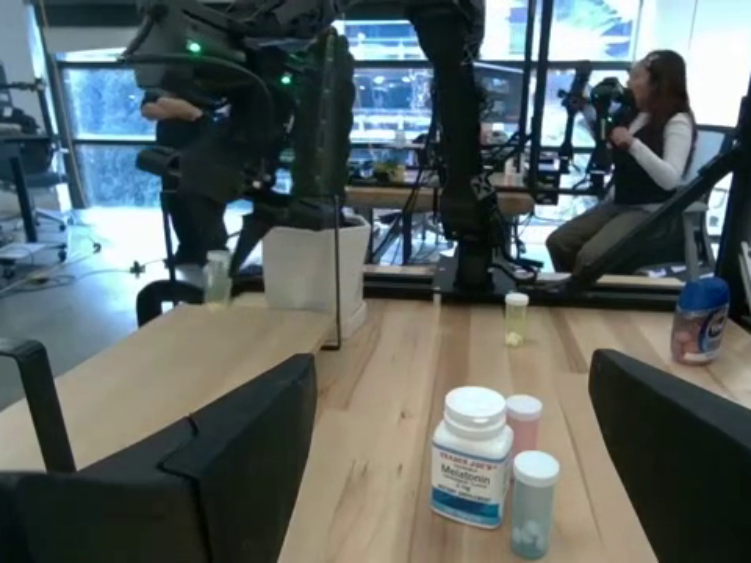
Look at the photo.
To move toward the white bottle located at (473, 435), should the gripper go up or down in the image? Down
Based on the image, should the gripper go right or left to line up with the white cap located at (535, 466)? Right
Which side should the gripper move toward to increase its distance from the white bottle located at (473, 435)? Left
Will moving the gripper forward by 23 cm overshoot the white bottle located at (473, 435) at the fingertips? Yes
